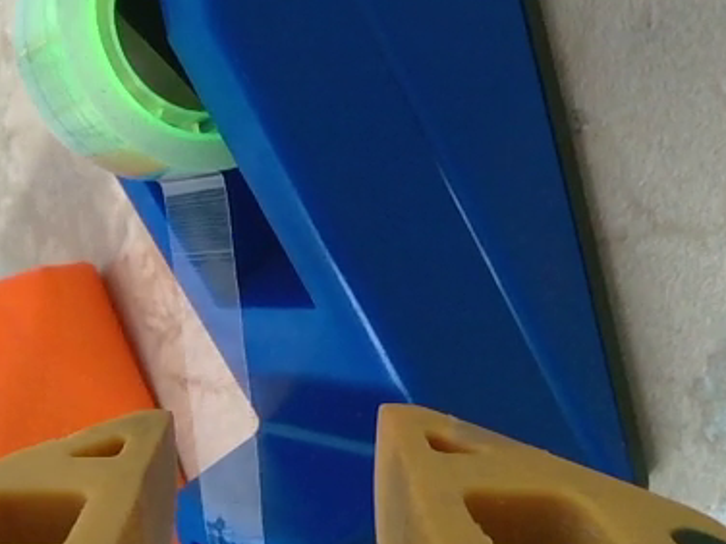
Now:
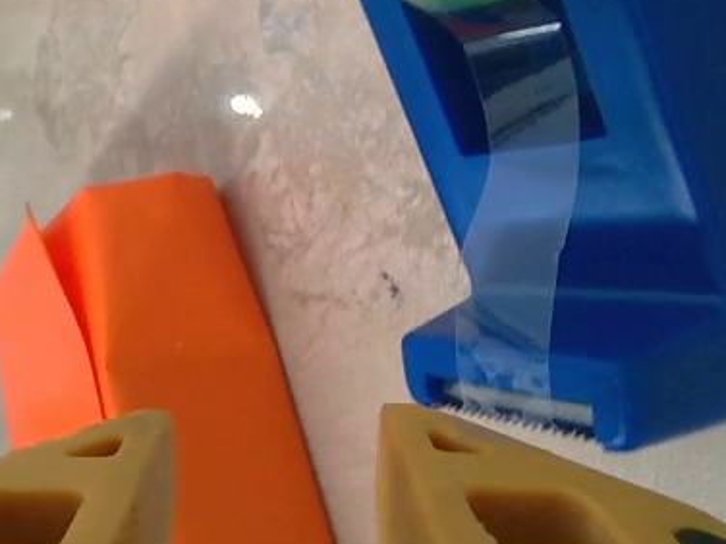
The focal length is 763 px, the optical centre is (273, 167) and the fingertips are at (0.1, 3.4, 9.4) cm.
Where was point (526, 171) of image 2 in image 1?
[270, 329]
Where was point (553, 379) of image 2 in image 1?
out of view
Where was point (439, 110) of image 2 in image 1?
[188, 262]
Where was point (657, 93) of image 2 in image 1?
[343, 274]
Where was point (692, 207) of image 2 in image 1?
[399, 380]
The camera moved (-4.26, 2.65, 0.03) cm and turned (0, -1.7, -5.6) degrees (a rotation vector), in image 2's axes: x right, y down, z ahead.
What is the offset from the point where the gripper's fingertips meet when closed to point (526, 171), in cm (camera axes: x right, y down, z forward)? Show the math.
Same point in image 1: (270, 329)
Lens distortion: small
Corrected for the turn = (270, 329) rotated by (0, 1.7, 5.6) degrees = (277, 329)
Shift in x = 277 - 526 = -249 px
Pixels from centre = 277 - 273 = 4 px
Depth = (focal length × move right - pixels from centre × move ahead) / shift = (763 × (-4.26) - 4 × 0.03) / (-249) = (-3250.38 - 0.12) / (-249) = -3250.5 / (-249) = 13.1 cm
Right of the camera = (x - centre x) × depth / focal length = (526 - 273) × 13.1 / 763 = 4.3 cm
Down from the camera = (y - centre y) × depth / focal length = (171 - 167) × 13.1 / 763 = 0.1 cm
From the fingertips = (right, down, depth) - fingertips = (4.3, 0.1, 13.1) - (0.1, 3.4, 9.4) = (4.2, -3.3, 3.7) cm
If I closed now, would that point be between the fingertips? no
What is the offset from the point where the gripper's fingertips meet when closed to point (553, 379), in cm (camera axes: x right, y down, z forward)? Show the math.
Same point in image 1: out of view, so can't triangulate
Estimated depth ≈ 10.8 cm
Right of the camera = (x - centre x) × depth / focal length = (553 - 273) × 10.8 / 763 = 4.0 cm
Down from the camera = (y - centre y) × depth / focal length = (379 - 167) × 10.8 / 763 = 3.0 cm
From the fingertips = (right, down, depth) - fingertips = (4.0, 3.0, 10.8) - (0.1, 3.4, 9.4) = (3.9, -0.4, 1.4) cm
If I closed now, would that point be between the fingertips? maybe
